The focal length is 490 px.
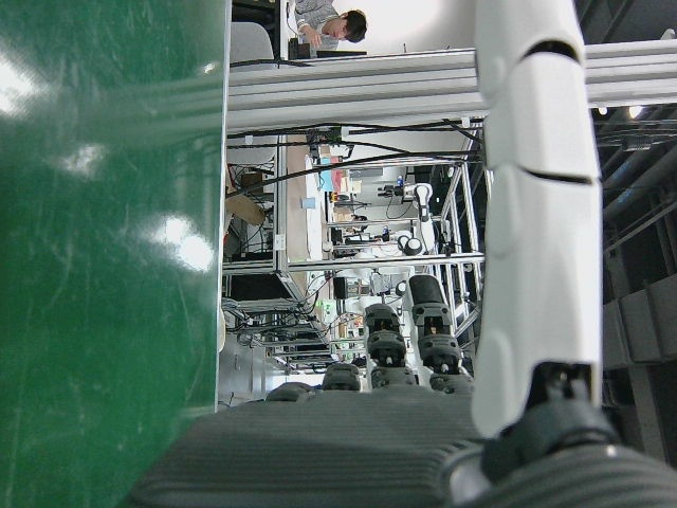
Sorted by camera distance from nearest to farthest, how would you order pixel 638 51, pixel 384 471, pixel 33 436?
pixel 384 471 < pixel 33 436 < pixel 638 51

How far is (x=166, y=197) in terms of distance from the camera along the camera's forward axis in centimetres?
26.1

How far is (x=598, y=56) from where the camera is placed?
0.52 meters

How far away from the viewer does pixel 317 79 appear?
52.4cm

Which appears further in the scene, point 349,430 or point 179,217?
point 179,217

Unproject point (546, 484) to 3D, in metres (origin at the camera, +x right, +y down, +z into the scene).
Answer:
(0.031, 0.033, 0.072)

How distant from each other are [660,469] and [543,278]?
0.03 meters

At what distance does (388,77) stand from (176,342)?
38.0 cm

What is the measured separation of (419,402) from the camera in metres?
0.14

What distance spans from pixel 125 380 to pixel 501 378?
0.550ft

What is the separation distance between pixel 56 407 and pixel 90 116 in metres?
0.11

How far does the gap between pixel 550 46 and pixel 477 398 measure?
79 mm

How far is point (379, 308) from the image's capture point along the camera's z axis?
28.7cm

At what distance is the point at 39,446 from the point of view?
0.14 meters

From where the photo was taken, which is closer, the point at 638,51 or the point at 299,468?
the point at 299,468

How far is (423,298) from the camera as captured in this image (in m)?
0.28

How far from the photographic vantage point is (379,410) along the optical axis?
0.14 meters

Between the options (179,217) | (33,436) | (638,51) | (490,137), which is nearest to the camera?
(490,137)

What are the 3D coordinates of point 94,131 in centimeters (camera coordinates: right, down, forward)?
(-9.7, -5.0, 19.4)

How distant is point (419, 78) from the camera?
524mm

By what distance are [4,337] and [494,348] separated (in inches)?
5.08

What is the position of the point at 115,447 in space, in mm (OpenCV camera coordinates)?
(-87, 74, 191)

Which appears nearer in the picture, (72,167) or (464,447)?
(464,447)
